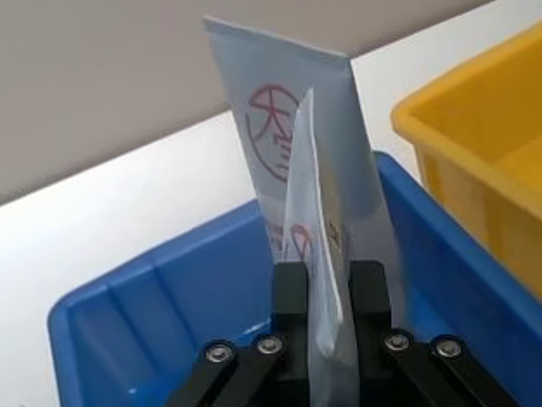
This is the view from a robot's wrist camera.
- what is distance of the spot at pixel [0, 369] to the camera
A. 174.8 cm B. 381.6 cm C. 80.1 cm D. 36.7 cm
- D.
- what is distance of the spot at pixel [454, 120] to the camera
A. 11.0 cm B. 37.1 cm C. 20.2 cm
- B.
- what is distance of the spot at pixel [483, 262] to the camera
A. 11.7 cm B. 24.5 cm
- B.
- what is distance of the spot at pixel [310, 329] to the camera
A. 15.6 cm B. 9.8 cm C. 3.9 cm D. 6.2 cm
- A.
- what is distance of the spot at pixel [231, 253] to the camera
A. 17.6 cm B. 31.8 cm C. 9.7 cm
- B.
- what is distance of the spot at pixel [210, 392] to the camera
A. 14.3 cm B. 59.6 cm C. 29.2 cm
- A.
